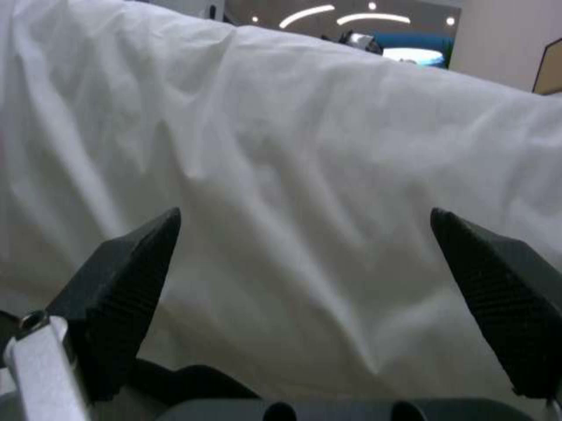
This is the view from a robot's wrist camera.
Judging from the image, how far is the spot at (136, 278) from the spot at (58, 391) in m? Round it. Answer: 0.03 m
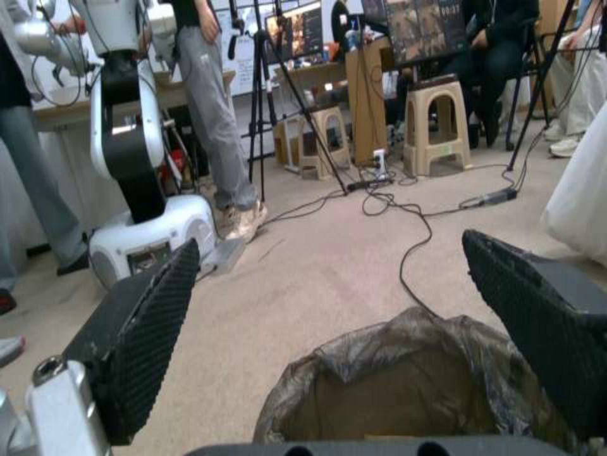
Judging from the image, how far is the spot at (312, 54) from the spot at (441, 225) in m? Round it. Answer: 1.96 m
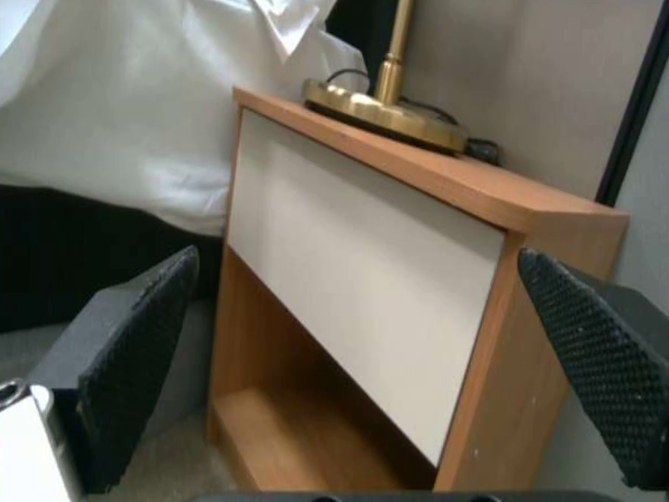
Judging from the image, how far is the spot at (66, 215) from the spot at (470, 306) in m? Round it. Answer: 0.45 m
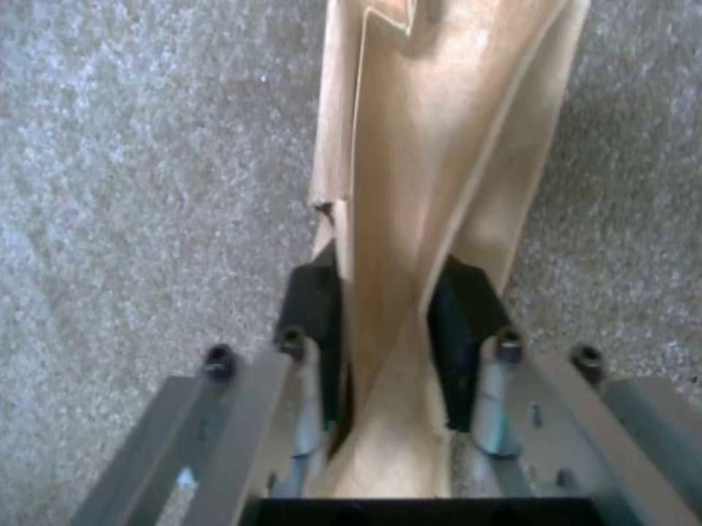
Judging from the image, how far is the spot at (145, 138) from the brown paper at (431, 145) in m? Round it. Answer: 0.13 m
